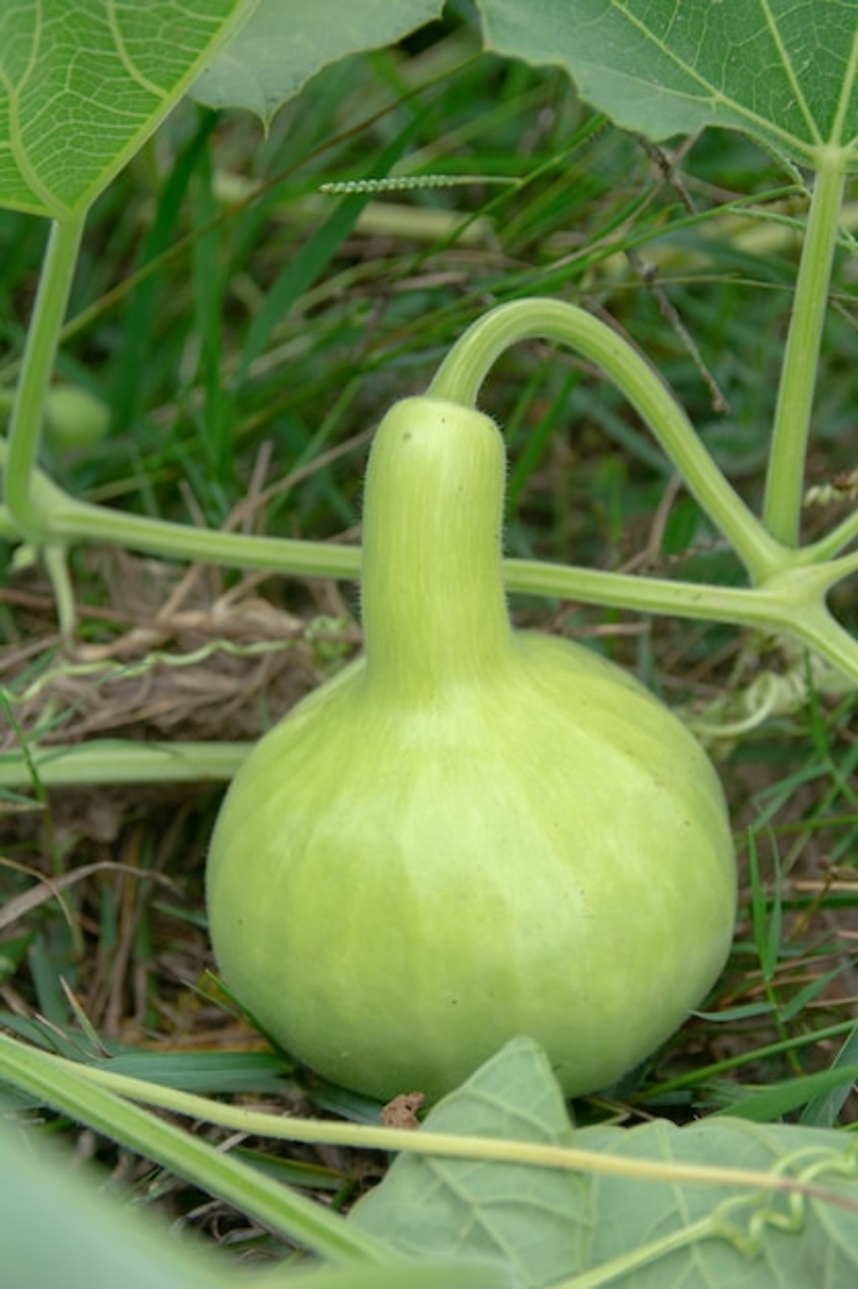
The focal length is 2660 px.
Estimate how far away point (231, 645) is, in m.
0.899
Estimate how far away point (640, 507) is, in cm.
102.9
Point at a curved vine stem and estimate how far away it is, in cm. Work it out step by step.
Pixel: (634, 390)
Edge pixels: (486, 316), (787, 554)
Apparent size = √((787 − 486)² + (554 − 316)²) = 384 px
Actual size ≈ 11.6 cm
Depth = focal length × actual size ÷ apparent size = 2660 × 11.6 ÷ 384 = 80.4 cm
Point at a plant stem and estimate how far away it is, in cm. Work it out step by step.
Pixel: (801, 357)
Edge pixels: (776, 538), (834, 155)
Apparent size = √((834 − 776)² + (538 − 155)²) = 387 px
Actual size ≈ 11.5 cm
Depth = focal length × actual size ÷ apparent size = 2660 × 11.5 ÷ 387 = 79.0 cm
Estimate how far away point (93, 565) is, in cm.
97.0
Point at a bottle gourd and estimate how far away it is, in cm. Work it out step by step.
Pixel: (468, 822)
Edge pixels: (424, 396), (486, 1057)
Apparent size = √((486 − 424)² + (1057 − 396)²) = 664 px
Actual size ≈ 17.9 cm
Depth = focal length × actual size ÷ apparent size = 2660 × 17.9 ÷ 664 = 71.7 cm
